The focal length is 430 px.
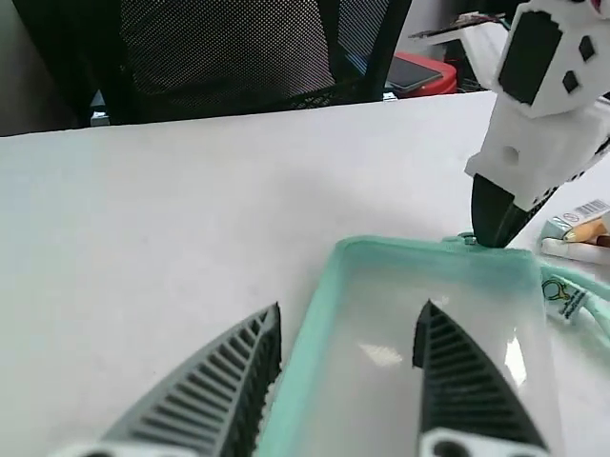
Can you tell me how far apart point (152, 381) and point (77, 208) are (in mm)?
183

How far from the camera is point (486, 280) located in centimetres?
28.6

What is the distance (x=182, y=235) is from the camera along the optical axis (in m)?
0.318

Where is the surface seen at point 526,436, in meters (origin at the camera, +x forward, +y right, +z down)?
(0.079, 0.040, 0.038)

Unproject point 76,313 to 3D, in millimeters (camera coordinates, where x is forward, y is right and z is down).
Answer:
(269, -143, 51)

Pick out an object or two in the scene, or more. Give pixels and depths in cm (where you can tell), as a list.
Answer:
- pouch [438,270]: 29.4 cm
- eraser [577,211]

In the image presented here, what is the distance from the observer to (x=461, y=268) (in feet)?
0.948

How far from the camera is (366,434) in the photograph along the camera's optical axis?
0.219 metres

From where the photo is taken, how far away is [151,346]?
25.0 centimetres

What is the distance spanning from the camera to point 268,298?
0.276m

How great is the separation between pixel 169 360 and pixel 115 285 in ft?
0.244

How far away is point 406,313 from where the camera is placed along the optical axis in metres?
0.272

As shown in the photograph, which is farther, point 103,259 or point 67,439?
point 103,259

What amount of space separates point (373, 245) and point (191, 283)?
0.414 feet

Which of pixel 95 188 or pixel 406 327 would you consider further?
pixel 95 188

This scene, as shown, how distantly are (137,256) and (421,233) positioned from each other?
20.8 cm

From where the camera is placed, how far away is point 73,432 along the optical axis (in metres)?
0.215
